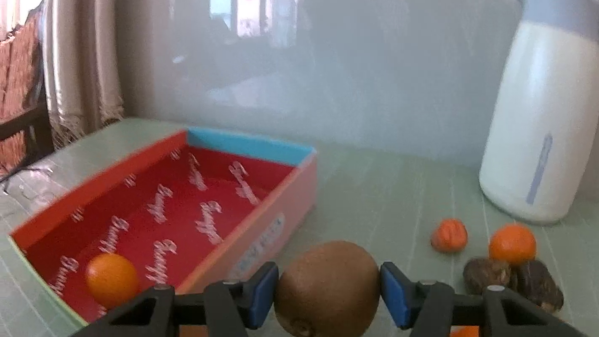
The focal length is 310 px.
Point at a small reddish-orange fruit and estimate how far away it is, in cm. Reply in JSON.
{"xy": [449, 236], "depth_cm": 24.8}
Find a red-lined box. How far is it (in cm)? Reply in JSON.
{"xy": [269, 228], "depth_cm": 21.7}
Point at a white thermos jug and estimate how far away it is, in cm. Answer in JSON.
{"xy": [547, 105], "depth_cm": 24.5}
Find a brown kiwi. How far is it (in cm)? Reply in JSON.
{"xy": [328, 292], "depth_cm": 11.1}
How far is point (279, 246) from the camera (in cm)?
24.3
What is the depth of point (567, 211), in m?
0.289
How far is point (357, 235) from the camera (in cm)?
27.6
